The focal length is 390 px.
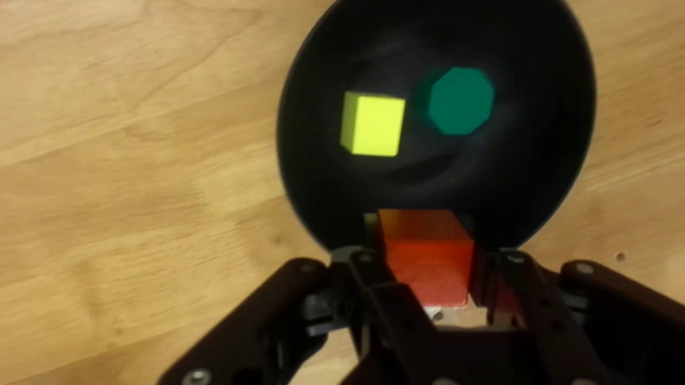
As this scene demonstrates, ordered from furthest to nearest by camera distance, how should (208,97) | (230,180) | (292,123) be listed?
(230,180)
(208,97)
(292,123)

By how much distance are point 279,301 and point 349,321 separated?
0.093 feet

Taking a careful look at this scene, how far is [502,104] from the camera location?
0.779 ft

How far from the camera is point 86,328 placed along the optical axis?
30.0 centimetres

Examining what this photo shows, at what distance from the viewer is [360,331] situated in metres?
0.106

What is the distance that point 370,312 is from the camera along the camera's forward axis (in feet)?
0.310

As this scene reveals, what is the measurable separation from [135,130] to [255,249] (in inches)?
4.46

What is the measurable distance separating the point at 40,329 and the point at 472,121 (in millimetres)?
343

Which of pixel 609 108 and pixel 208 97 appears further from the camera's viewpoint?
pixel 609 108

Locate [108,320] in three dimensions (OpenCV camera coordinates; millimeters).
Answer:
(-179, 96, 299)

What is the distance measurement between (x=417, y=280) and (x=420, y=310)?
5.3 centimetres

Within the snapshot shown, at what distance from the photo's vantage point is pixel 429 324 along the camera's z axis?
0.290 ft

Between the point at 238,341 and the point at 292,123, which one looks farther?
the point at 292,123

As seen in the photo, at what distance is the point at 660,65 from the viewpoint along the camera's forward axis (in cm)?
27.4

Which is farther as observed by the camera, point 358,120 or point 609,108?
point 609,108

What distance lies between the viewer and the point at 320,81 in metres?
0.243

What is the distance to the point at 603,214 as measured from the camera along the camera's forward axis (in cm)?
31.3

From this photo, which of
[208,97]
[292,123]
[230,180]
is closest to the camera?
[292,123]

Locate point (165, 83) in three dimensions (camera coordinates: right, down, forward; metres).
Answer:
(-0.111, -0.069, 0.244)

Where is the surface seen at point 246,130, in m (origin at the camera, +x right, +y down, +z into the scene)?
(-0.064, -0.043, 0.259)

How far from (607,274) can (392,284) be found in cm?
6.7

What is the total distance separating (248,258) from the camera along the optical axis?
11.55 inches

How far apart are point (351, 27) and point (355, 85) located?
0.129 ft
